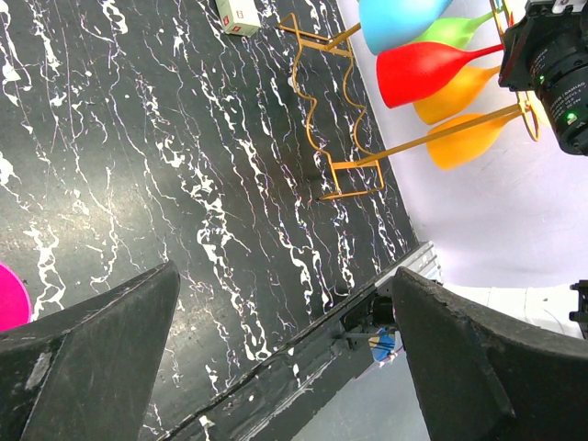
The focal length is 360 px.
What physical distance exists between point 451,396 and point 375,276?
2.188 ft

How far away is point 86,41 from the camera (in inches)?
17.45

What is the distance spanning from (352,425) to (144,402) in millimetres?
615

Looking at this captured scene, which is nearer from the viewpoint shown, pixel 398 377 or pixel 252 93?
pixel 252 93

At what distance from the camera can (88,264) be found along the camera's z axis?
1.324 feet

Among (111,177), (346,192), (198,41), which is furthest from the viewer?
(346,192)

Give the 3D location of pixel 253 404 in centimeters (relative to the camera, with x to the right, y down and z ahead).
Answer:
(-4.9, 25.9, 51.1)

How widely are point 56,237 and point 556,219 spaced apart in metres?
0.834

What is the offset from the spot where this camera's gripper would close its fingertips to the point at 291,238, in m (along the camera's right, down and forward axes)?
(0.009, 0.007, 0.459)

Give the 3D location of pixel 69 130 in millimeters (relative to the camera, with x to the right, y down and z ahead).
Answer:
(-253, -107, 414)

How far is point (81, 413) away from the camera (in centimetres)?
8.0

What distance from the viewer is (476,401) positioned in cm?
8.0

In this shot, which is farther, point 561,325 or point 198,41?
point 198,41

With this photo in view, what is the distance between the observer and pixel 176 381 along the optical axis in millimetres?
446

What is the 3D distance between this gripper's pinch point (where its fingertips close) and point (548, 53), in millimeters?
330

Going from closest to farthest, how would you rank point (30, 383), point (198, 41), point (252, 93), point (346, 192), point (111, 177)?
point (30, 383) → point (111, 177) → point (198, 41) → point (252, 93) → point (346, 192)

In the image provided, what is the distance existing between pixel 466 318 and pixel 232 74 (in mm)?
580

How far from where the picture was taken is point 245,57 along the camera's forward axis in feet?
2.002

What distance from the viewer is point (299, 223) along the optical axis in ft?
2.054

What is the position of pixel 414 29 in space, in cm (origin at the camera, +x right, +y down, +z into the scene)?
(17.2, -26.0, 48.0)

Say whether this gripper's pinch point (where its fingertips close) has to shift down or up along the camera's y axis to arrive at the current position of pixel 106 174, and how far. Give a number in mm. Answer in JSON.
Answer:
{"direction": "up", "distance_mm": 78}

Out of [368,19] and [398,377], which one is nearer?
[368,19]

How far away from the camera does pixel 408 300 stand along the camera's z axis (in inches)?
4.93

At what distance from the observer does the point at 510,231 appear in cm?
76.2

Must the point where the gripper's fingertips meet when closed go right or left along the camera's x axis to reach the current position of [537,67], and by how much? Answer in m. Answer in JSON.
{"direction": "right", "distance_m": 0.229}

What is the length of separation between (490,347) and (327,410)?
1.958ft

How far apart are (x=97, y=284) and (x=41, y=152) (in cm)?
15.7
